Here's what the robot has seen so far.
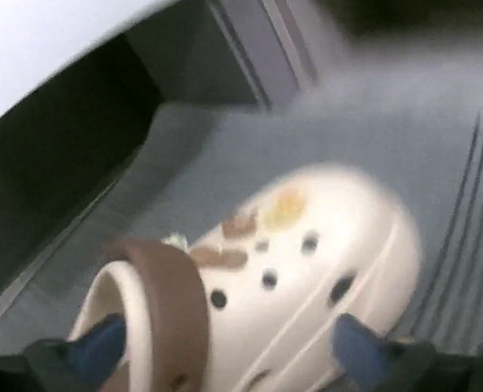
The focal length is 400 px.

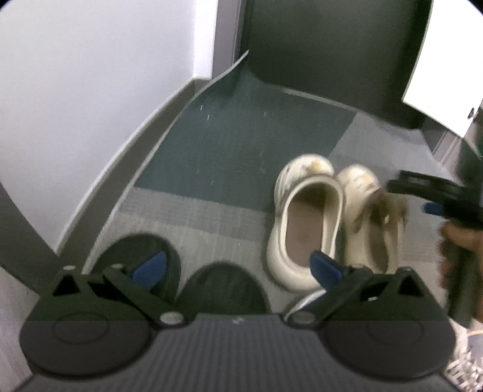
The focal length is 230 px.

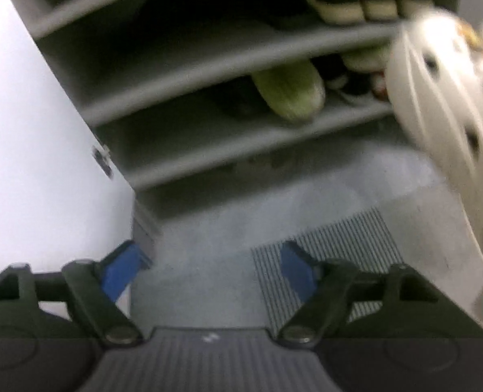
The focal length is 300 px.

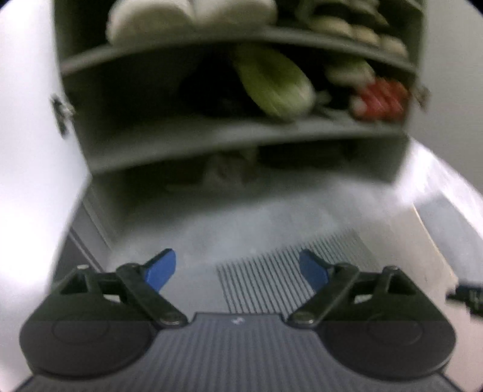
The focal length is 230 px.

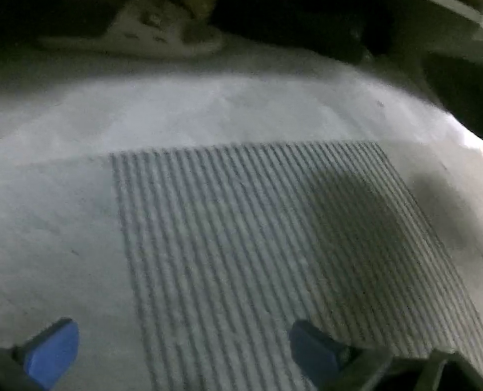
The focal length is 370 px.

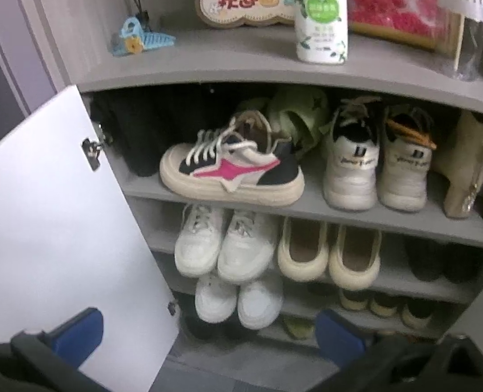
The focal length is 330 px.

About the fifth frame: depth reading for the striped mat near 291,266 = 11 inches
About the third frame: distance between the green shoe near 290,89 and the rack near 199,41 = 7 inches
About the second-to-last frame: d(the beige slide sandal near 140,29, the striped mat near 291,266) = 13 inches
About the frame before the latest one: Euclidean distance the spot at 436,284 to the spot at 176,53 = 15 inches
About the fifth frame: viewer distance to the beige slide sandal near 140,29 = 17 inches
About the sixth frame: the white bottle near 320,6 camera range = 13 inches
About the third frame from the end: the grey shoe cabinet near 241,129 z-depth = 15 inches
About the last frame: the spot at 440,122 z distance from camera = 19 inches
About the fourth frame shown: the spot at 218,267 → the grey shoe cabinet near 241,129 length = 10 inches
